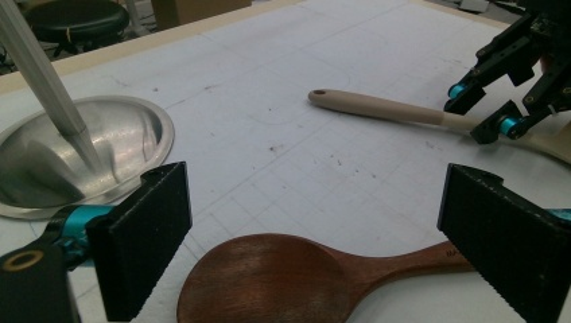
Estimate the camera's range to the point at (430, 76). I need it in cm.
36.5
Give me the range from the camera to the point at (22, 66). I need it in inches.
7.4
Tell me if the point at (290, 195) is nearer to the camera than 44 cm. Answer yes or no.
Yes.
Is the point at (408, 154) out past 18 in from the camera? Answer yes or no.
No.
